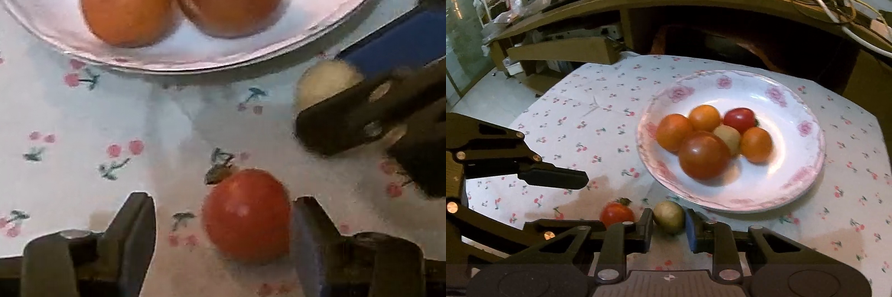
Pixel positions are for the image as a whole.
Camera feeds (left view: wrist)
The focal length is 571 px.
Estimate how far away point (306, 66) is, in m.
0.225
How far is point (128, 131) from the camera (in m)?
0.213
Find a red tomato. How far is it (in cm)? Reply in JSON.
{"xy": [246, 215], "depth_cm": 16.7}
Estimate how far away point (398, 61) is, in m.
0.181
